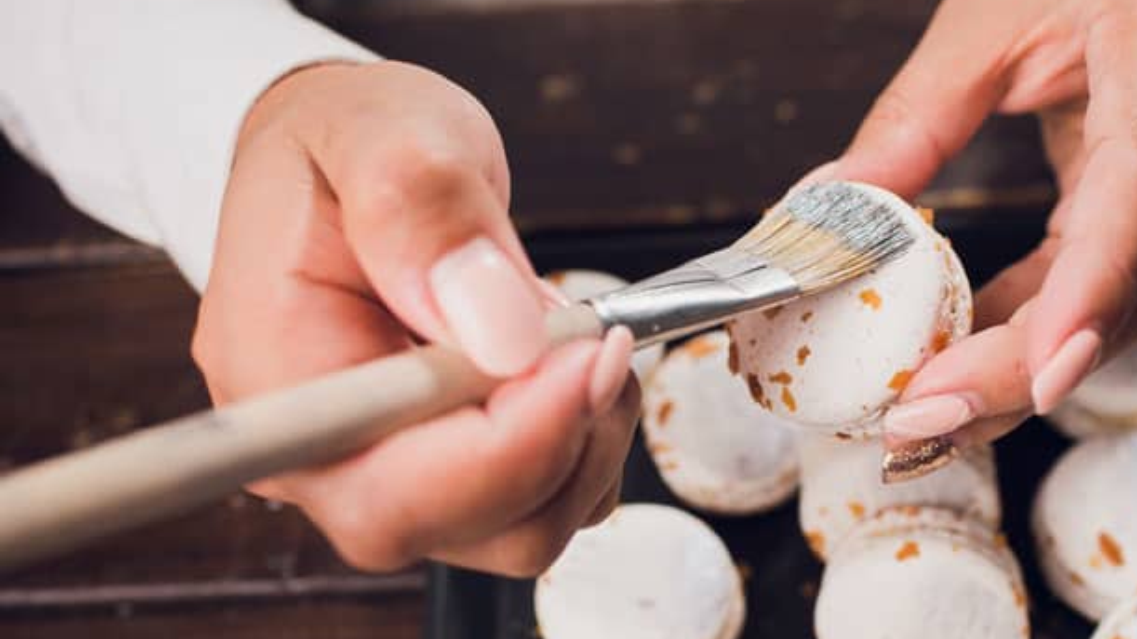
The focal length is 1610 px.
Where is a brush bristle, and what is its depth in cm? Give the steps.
Location: (829, 235)
Edge pixels: (737, 241), (907, 230)
Apparent size = sqrt((907 - 737)^2 + (241 - 230)^2) = 170 px
Real size: about 3.1 cm
Depth = focal length * real size / apparent size = 1610 * 3.1 / 170 = 29.4 cm
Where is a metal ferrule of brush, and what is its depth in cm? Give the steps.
Location: (695, 297)
Edge pixels: (600, 317), (793, 278)
Apparent size = sqrt((793 - 600)^2 + (317 - 278)^2) = 197 px
Real size: about 3.3 cm
Depth = focal length * real size / apparent size = 1610 * 3.3 / 197 = 27.0 cm
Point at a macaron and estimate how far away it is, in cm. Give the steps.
Location: (856, 334)
Edge pixels: (756, 403), (959, 261)
Apparent size = sqrt((959 - 756)^2 + (403 - 261)^2) = 248 px
Real size: about 4.5 cm
Depth = focal length * real size / apparent size = 1610 * 4.5 / 248 = 29.2 cm
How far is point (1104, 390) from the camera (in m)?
0.373
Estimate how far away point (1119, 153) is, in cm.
28.8
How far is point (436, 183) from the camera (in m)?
0.250
